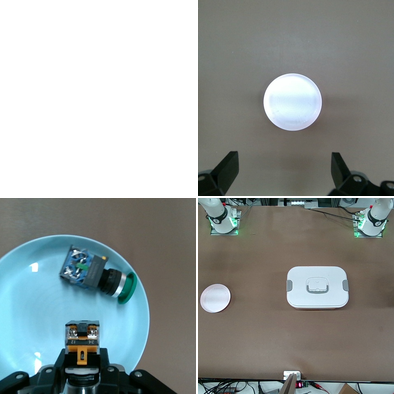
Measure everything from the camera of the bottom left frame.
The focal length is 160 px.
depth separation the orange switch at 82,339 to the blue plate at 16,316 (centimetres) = 3
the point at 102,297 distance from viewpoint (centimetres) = 19
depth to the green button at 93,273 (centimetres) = 16
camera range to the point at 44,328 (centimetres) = 17
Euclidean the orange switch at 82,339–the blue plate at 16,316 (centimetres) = 8
